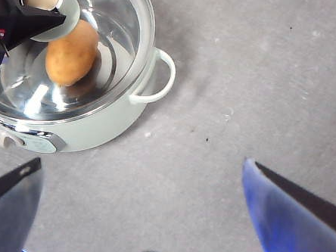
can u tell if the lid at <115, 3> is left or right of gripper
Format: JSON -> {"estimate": "left"}
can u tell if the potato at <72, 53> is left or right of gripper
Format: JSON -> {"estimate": "left"}
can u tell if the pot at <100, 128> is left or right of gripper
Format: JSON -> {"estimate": "left"}
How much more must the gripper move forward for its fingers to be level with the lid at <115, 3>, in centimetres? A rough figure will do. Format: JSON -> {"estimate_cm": 35}
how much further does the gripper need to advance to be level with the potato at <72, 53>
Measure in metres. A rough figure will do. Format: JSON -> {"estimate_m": 0.30}
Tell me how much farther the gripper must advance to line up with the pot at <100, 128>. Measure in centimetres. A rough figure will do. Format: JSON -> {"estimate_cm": 25}
